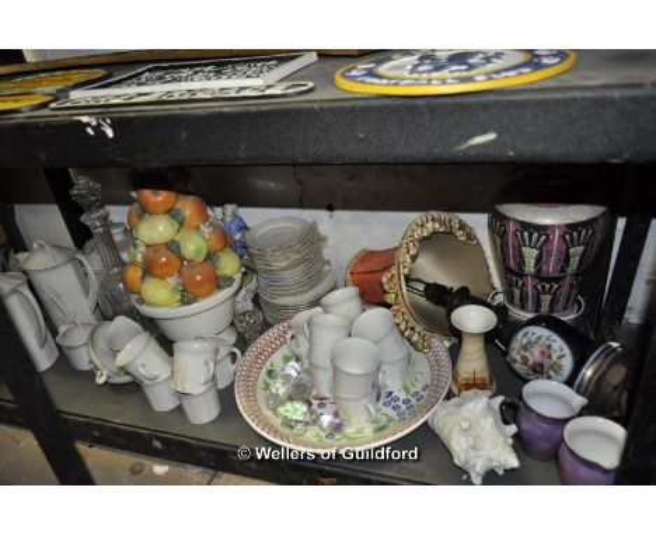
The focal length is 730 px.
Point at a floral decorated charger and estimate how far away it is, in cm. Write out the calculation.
Location: (318, 435)
Opposite edges: (237, 396), (439, 399)
Size in the image = sqrt((439 - 237)**2 + (399 - 396)**2) = 202 px
True size ~ 36.0 cm
Distance = focal length * true size / size in the image = 730 * 36.0 / 202 = 130.1 cm
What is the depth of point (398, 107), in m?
0.890
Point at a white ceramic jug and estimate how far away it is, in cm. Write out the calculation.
Location: (62, 282)
Opposite edges: (34, 243), (91, 323)
Size in the image = sqrt((91 - 34)**2 + (323 - 243)**2) = 98 px
True size ~ 20.8 cm
Distance = focal length * true size / size in the image = 730 * 20.8 / 98 = 154.9 cm
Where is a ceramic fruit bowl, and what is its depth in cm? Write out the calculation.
Location: (195, 315)
Opposite edges: (156, 323), (233, 305)
Size in the image = sqrt((233 - 156)**2 + (323 - 305)**2) = 79 px
True size ~ 15.4 cm
Distance = focal length * true size / size in the image = 730 * 15.4 / 79 = 142.3 cm
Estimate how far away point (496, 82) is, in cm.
87.5
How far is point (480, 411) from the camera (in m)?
1.172
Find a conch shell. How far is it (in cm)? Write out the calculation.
Location: (475, 435)
Opposite edges: (443, 402), (506, 467)
Size in the image = sqrt((506 - 443)**2 + (467 - 402)**2) = 91 px
True size ~ 14.4 cm
Distance = focal length * true size / size in the image = 730 * 14.4 / 91 = 115.5 cm
